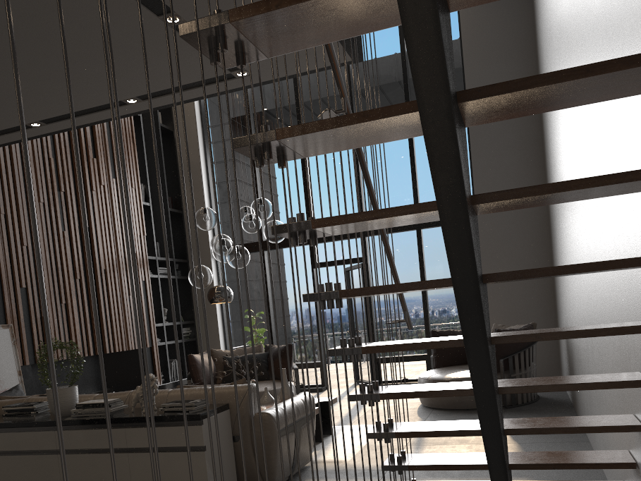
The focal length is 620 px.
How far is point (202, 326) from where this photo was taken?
1029 cm

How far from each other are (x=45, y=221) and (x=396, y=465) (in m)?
5.63

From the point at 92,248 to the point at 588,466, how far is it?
6655 mm

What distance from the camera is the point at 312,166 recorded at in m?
10.2

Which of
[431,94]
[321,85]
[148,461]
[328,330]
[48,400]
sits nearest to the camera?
[431,94]

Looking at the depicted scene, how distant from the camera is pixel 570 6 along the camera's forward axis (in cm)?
434

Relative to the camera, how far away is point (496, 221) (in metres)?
8.99

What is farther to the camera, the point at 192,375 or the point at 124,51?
the point at 192,375

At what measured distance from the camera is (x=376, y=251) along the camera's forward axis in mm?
9764

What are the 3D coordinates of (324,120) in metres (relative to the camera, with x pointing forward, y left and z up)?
(1.74, -0.01, 0.31)

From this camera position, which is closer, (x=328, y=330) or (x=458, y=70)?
(x=458, y=70)

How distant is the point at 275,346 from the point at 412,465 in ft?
18.2

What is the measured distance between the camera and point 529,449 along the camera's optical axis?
15.7 ft

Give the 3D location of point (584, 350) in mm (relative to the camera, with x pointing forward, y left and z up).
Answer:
(4863, -2090, -865)

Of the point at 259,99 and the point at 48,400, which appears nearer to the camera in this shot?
the point at 48,400

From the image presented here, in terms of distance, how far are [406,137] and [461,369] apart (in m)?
5.83

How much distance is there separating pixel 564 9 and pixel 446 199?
3.73 m

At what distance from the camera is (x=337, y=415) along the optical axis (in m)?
7.20

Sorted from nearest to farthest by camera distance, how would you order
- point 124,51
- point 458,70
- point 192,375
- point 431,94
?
point 431,94 < point 124,51 < point 192,375 < point 458,70

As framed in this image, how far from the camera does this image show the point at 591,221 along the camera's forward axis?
390 centimetres

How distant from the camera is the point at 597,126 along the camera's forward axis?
339 cm

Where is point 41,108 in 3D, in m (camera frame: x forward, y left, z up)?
(3.88, 1.68, 0.79)

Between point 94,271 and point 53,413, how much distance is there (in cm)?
385
